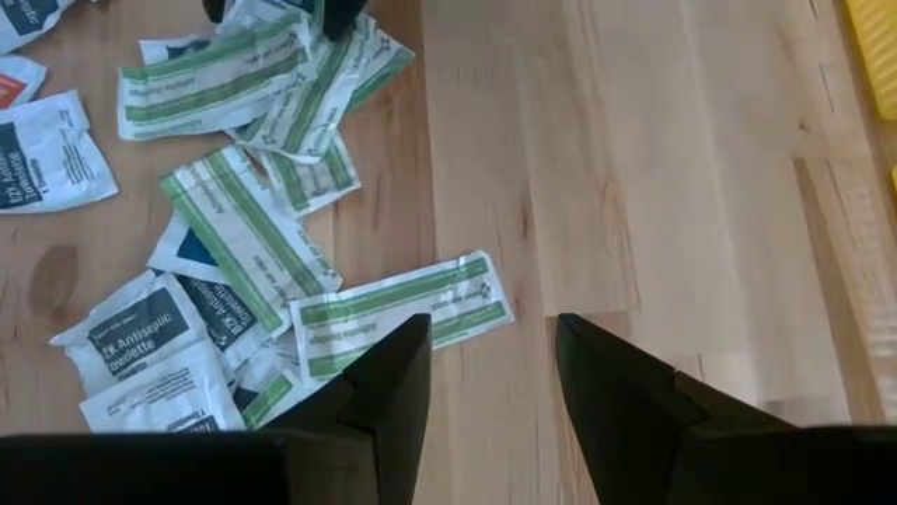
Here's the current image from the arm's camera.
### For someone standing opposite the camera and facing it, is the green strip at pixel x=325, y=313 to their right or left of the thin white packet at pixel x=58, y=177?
left

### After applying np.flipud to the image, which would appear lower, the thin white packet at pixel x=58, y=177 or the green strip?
the thin white packet

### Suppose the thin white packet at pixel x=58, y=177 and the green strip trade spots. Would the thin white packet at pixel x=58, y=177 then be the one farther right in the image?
yes

